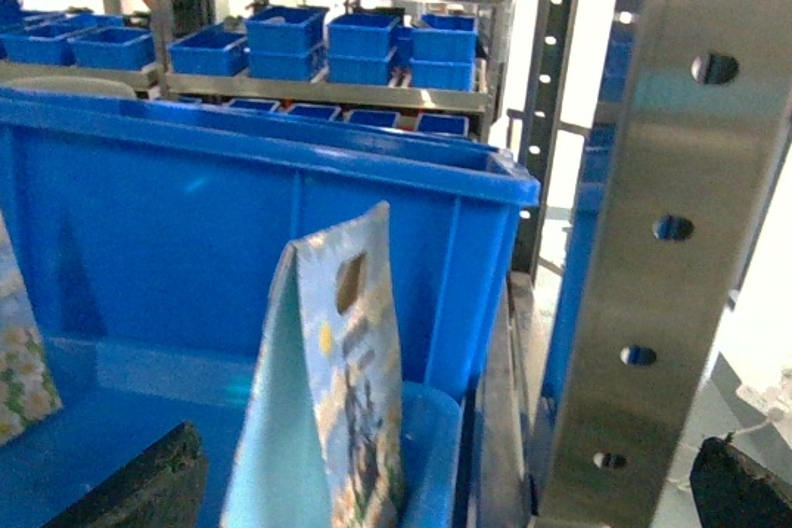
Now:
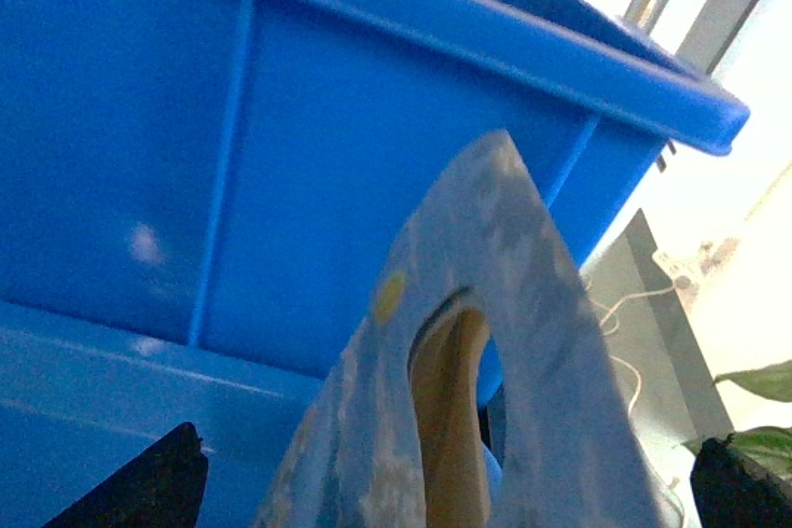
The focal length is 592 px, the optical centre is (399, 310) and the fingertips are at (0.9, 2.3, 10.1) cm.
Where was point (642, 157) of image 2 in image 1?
[495, 218]
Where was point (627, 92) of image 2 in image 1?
[468, 183]
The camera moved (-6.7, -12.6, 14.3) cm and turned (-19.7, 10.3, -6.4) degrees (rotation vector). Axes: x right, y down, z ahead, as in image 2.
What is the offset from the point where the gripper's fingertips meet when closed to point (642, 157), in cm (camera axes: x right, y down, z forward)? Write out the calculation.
Match in image 1: (495, 218)
Lens distortion: small
Corrected for the turn = (495, 218) rotated by (19.7, -10.3, 6.4) degrees = (415, -2)
Shift in x = 415 - 642 = -227 px
Pixels from centre = 415 - 399 = 16 px
Depth = (focal length × move right - pixels from centre × move ahead) / shift = (592 × (-6.7) - 16 × 14.3) / (-227) = (-3966.4 - 228.8) / (-227) = -4195.2 / (-227) = 18.5 cm
Right of the camera = (x - centre x) × depth / focal length = (642 - 399) × 18.5 / 592 = 7.6 cm
Down from the camera = (y - centre y) × depth / focal length = (157 - 310) × 18.5 / 592 = -4.8 cm
From the fingertips = (right, down, depth) - fingertips = (7.6, -4.8, 18.5) - (0.9, 2.3, 10.1) = (6.7, -7.1, 8.4) cm
Between the fingers? no
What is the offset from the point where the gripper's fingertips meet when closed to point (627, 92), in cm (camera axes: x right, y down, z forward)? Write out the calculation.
Match in image 1: (468, 183)
Lens distortion: small
Corrected for the turn = (468, 183) rotated by (19.7, -10.3, 6.4) degrees = (391, -51)
Shift in x = 391 - 627 = -236 px
Pixels from centre = 391 - 399 = -8 px
Depth = (focal length × move right - pixels from centre × move ahead) / shift = (592 × (-6.7) - (-8) × 14.3) / (-236) = (-3966.4 - (-114.4)) / (-236) = -3852 / (-236) = 16.3 cm
Right of the camera = (x - centre x) × depth / focal length = (627 - 399) × 16.3 / 592 = 6.3 cm
Down from the camera = (y - centre y) × depth / focal length = (92 - 310) × 16.3 / 592 = -6.0 cm
From the fingertips = (right, down, depth) - fingertips = (6.3, -6.0, 16.3) - (0.9, 2.3, 10.1) = (5.4, -8.3, 6.2) cm
Between the fingers? no
